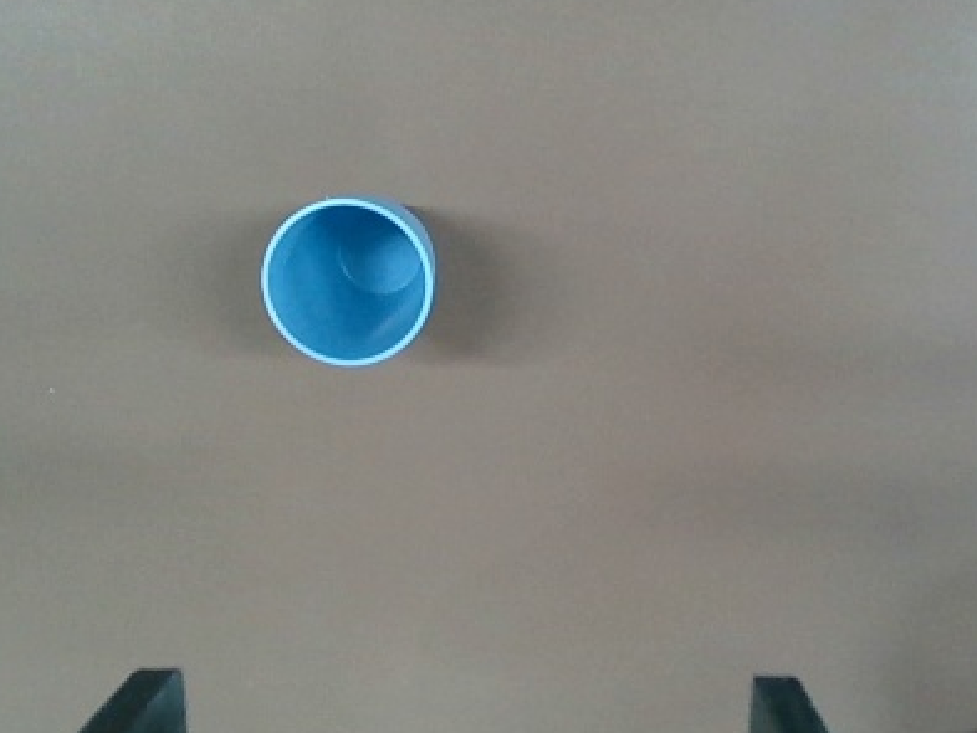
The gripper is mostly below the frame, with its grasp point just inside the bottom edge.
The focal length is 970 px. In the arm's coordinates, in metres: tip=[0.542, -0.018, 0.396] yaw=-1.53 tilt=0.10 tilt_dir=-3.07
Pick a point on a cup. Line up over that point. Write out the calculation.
Cup: pixel (349, 264)
Where the gripper would land: (512, 306)
Gap right in the picture ≈ -0.092 m
Gap up in the picture ≈ 0.027 m
Picture right, in the arm's axes = (cos(yaw), sin(yaw)) = (cos(-1.53), sin(-1.53)) = (0.041, -0.999)
Picture up, in the arm's axes = (-sin(yaw), cos(yaw)) = (0.999, 0.041)
Move = gap right * picture right + gap up * picture up = -0.092 * (0.041, -0.999) + 0.027 * (0.999, 0.041) = (0.023, 0.093) m
New position = tip + move = (0.542, -0.018) + (0.023, 0.093) = (0.565, 0.075) m
Distance to move = sqrt(0.023^2 + 0.093^2) = 0.096 m
Lined up to begin with (within 0.02 m)? 0.096 >= 0.02, so no
